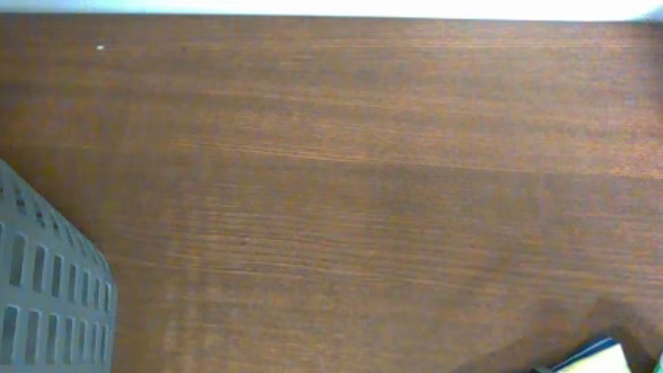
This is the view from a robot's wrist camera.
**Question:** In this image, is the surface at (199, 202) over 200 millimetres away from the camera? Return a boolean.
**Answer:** true

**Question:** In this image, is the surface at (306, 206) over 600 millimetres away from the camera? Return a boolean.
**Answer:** false

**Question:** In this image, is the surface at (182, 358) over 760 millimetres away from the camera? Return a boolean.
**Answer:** false

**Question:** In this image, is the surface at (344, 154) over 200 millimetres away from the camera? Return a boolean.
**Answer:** true

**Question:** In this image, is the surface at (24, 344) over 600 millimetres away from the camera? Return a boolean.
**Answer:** false

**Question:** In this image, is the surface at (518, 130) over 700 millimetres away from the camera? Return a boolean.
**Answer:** false

